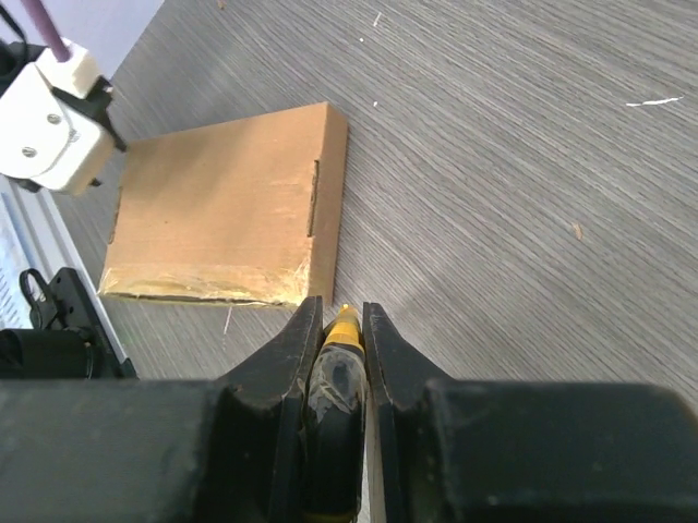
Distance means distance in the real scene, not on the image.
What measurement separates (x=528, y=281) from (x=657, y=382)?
0.073 metres

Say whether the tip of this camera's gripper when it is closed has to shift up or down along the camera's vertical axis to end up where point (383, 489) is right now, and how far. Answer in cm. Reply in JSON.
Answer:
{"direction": "down", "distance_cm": 1.8}

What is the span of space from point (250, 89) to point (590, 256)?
0.282 meters

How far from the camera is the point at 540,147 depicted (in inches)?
9.39

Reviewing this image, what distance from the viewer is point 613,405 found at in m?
0.033

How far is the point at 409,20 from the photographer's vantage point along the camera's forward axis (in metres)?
0.293

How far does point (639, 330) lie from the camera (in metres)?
0.202

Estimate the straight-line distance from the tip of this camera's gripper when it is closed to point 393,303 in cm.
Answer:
11.6

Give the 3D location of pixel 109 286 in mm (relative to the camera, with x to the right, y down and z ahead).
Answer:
(-189, 20, 333)

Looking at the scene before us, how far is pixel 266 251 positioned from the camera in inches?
10.68

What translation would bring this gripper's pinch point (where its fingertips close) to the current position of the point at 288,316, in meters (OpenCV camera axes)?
(-0.040, 0.020, 0.145)

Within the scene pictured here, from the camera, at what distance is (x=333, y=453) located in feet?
0.264

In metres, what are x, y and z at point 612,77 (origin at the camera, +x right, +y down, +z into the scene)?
(0.141, -0.099, 0.228)

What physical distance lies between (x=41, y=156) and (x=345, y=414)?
204 mm

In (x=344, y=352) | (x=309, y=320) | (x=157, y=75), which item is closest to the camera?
(x=344, y=352)

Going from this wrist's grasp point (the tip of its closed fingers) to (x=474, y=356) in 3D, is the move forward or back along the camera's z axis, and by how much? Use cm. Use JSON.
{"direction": "forward", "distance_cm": 8.5}

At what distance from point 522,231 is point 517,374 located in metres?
0.077

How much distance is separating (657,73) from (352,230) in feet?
0.612

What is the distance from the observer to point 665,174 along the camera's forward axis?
0.209 metres

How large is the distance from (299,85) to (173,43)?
6.89 inches

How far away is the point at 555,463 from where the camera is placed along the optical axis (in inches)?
1.19

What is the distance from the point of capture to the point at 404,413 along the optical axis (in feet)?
0.140

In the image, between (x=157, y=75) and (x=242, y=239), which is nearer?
(x=242, y=239)

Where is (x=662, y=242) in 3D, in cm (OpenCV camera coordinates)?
(15.1, -0.9, 20.4)

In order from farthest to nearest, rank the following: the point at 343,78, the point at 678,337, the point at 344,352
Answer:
the point at 343,78
the point at 678,337
the point at 344,352

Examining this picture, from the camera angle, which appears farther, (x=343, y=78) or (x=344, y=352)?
(x=343, y=78)

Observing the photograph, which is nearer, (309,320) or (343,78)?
(309,320)
